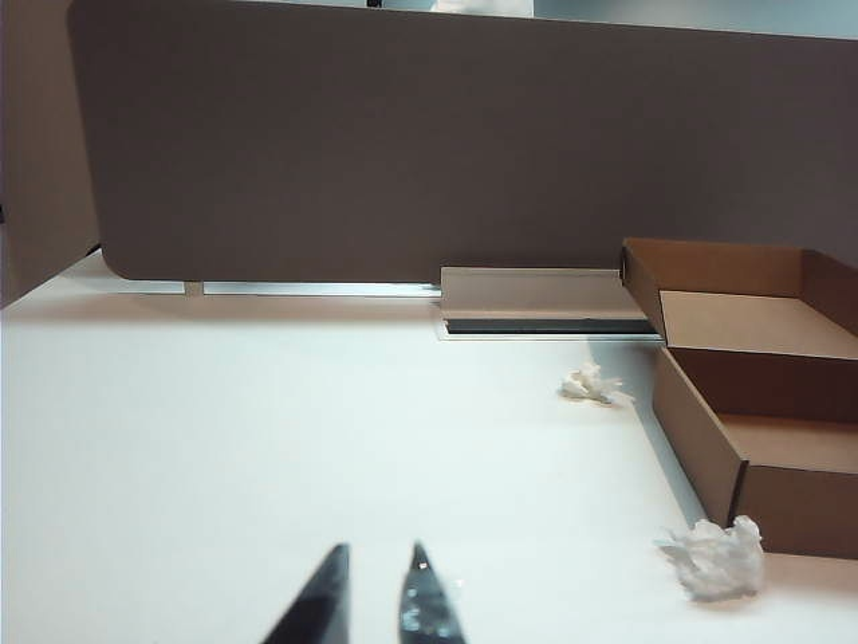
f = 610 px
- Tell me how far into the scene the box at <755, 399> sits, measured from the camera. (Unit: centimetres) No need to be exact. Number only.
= 54
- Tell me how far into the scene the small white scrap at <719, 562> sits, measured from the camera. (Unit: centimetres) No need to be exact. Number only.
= 35
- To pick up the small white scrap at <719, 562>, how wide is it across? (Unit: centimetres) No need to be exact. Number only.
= 5
